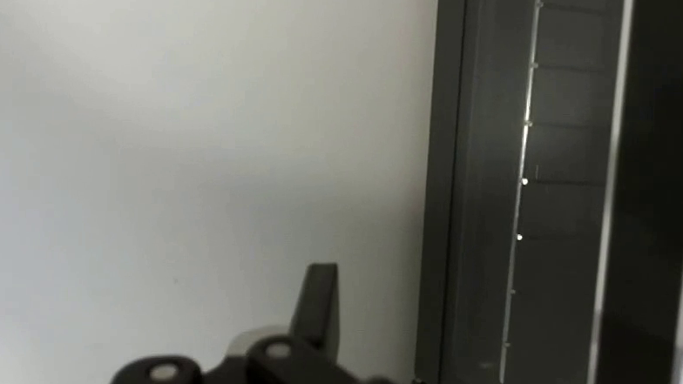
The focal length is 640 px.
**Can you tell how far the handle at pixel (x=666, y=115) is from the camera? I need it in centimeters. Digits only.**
14.7

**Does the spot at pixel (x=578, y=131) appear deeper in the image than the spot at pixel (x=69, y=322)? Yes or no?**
no

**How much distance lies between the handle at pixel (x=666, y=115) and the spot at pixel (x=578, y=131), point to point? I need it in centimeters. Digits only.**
12.3

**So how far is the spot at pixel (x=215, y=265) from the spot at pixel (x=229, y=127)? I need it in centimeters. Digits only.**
6.9

